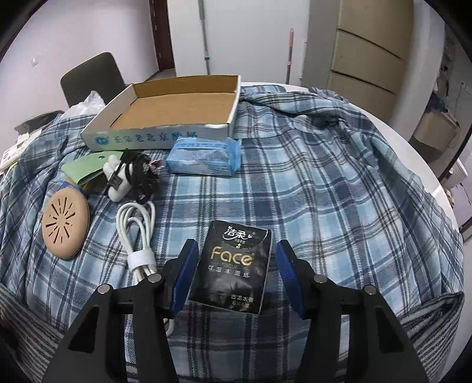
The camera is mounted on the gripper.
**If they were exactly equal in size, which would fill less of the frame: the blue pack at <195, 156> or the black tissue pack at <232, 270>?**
The blue pack

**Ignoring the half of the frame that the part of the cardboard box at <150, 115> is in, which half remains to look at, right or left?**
Right

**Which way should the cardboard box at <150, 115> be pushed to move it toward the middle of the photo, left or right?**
Right

